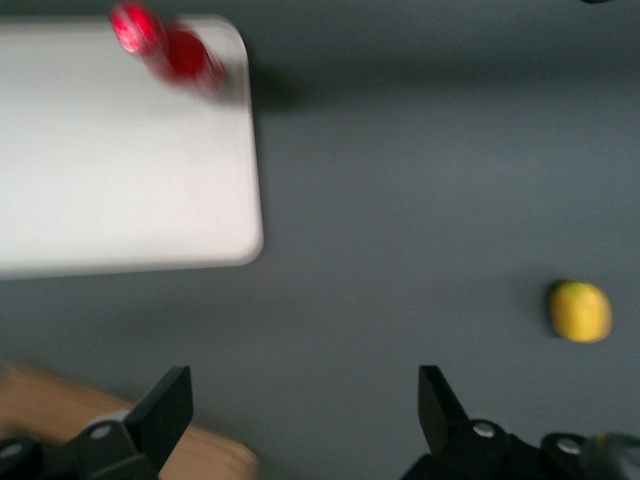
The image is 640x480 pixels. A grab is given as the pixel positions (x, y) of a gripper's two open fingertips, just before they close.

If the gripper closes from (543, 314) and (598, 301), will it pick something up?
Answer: Yes

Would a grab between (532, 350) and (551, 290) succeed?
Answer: No

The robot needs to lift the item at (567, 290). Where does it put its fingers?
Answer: [[558, 337], [578, 276]]

